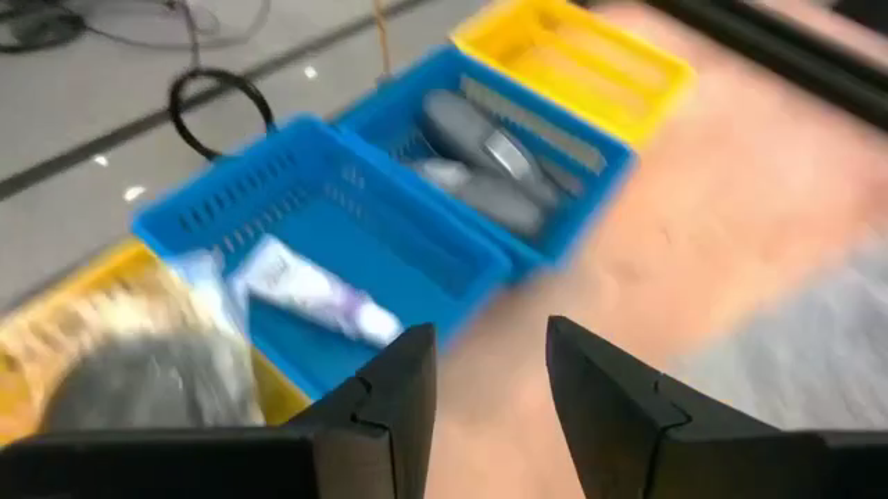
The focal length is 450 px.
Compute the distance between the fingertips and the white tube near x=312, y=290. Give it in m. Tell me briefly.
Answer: Roughly 0.158 metres.
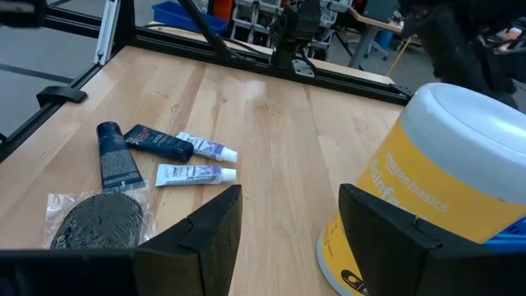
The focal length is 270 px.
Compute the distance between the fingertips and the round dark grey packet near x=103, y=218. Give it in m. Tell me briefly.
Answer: Roughly 0.250 metres.
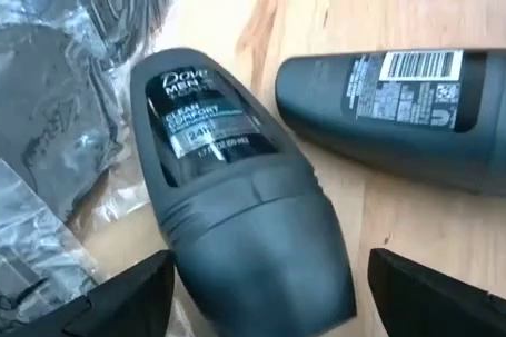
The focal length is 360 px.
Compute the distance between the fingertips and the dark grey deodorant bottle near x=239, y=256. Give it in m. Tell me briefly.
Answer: Roughly 0.024 metres.
